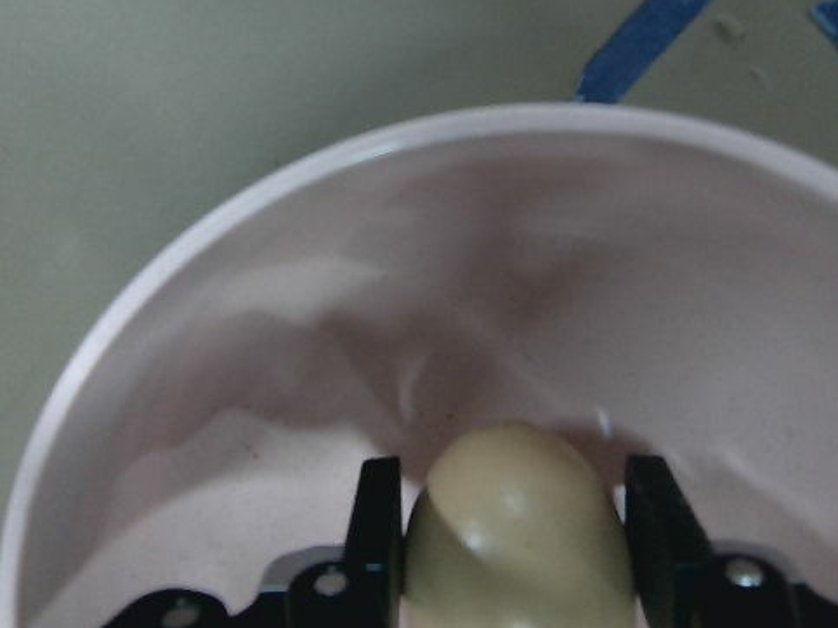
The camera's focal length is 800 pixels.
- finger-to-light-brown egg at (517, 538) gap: 0.029 metres.
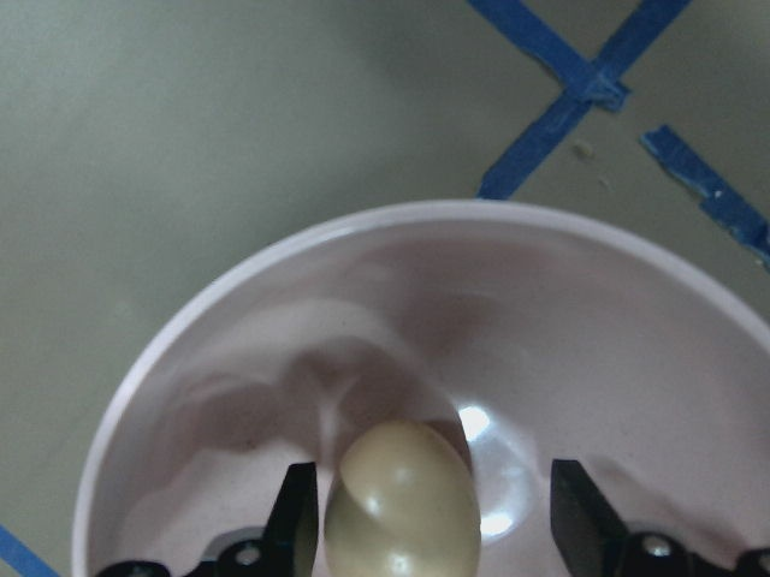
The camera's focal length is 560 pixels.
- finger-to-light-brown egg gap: 0.026 metres.
